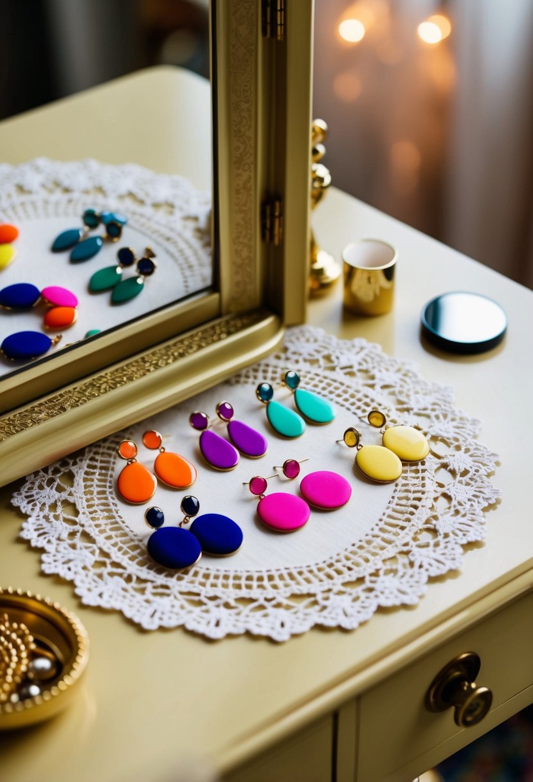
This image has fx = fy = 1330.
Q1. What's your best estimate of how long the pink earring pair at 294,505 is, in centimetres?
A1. About 5.6 centimeters

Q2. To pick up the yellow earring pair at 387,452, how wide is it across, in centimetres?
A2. About 5.6 centimeters

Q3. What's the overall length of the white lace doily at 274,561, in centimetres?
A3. About 27.1 centimeters

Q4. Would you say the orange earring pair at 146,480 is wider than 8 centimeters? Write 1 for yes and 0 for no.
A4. 0

